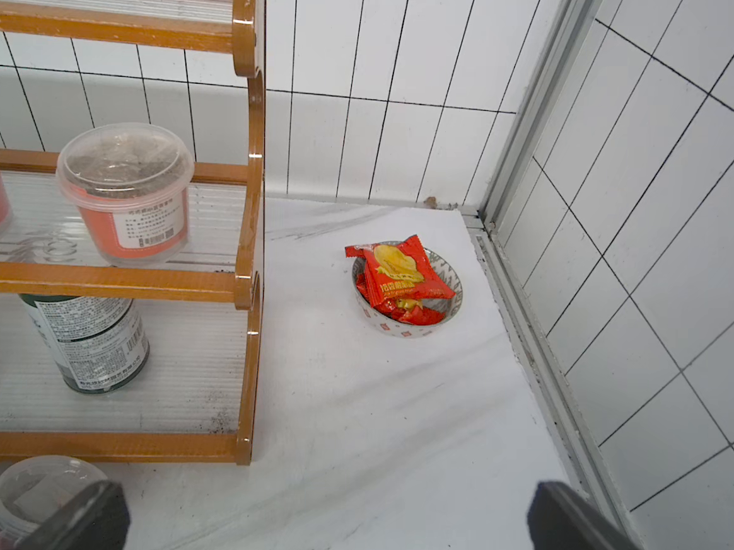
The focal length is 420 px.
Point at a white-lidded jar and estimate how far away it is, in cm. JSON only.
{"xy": [124, 172], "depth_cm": 25.7}
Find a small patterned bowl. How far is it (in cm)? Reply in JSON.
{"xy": [384, 324], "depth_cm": 42.3}
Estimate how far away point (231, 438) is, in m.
0.356
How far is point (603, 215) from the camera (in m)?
0.450
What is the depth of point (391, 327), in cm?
42.2
